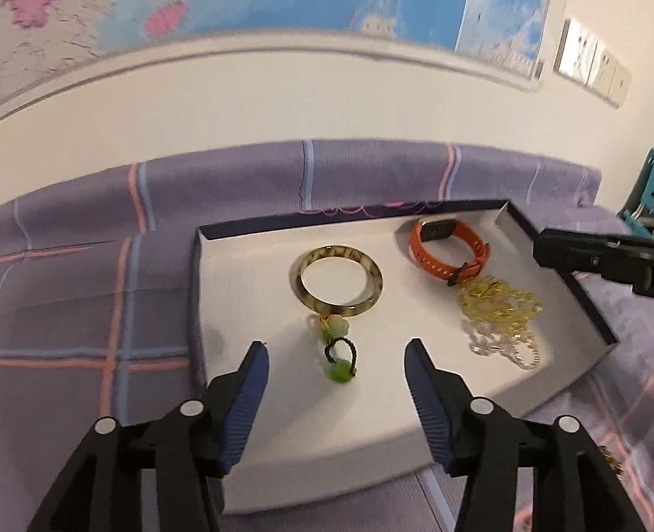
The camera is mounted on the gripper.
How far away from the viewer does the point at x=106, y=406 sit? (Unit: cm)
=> 13.8 centimetres
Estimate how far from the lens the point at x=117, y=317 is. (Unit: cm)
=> 18.2 centimetres
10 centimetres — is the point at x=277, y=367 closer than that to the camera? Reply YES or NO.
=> NO
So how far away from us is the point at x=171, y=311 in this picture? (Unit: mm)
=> 193 millimetres
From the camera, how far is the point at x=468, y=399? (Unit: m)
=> 0.078 metres
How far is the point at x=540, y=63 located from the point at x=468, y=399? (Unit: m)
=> 0.422 metres
